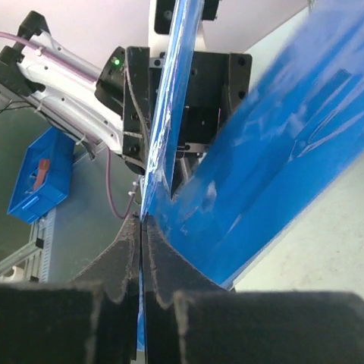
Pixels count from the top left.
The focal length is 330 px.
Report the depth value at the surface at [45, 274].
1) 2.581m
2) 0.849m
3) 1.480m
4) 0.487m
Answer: 2
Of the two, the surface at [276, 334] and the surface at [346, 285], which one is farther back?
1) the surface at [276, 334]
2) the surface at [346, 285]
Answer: 2
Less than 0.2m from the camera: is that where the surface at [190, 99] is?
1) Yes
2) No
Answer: 2
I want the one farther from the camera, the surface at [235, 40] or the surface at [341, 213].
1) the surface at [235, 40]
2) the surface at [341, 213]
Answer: 1
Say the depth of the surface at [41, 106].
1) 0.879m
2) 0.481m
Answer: 1
